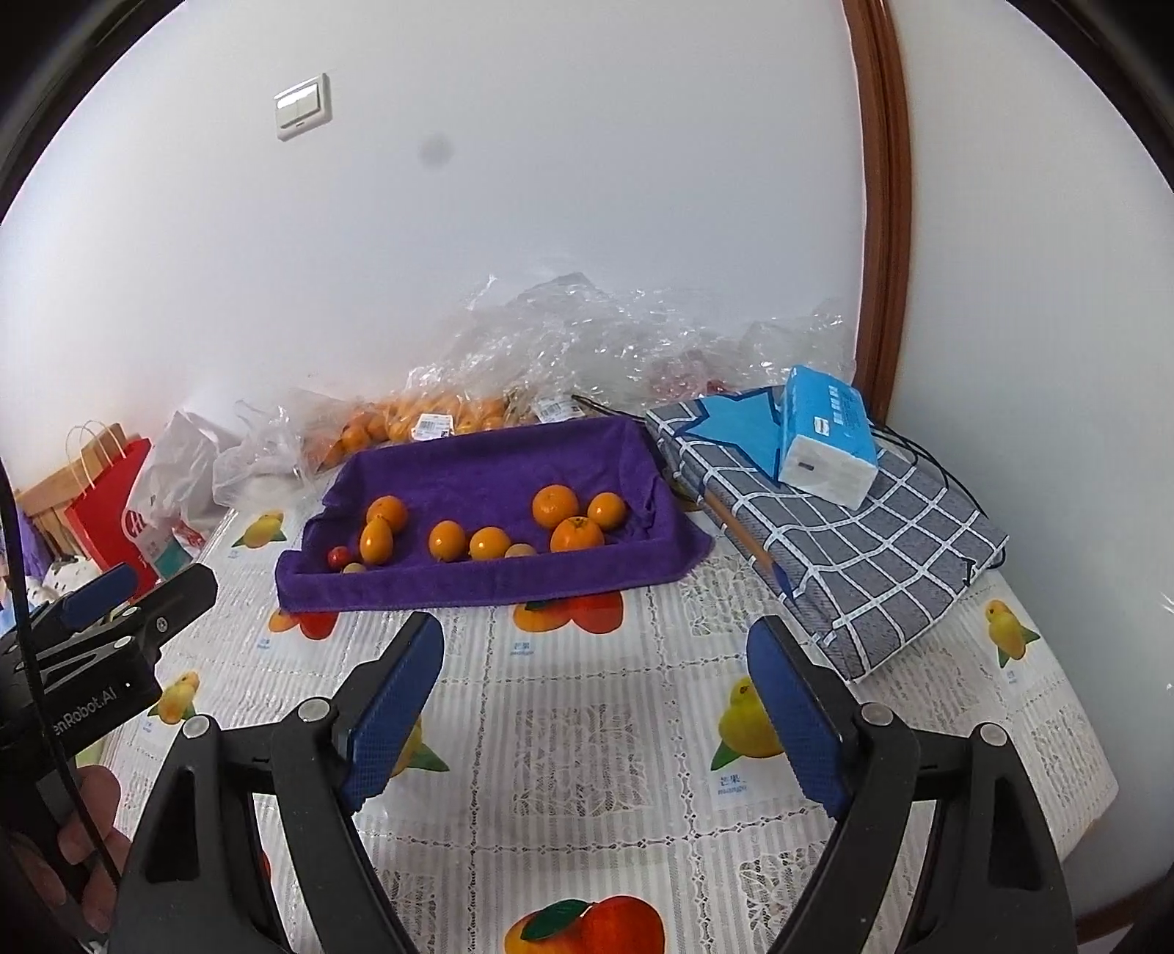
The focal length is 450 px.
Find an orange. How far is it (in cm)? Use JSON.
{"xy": [556, 501], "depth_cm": 39.0}
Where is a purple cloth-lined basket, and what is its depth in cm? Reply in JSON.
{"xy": [478, 481], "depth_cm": 47.5}
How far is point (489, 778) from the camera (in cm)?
23.1
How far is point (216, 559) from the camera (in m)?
0.400
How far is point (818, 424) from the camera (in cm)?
36.6
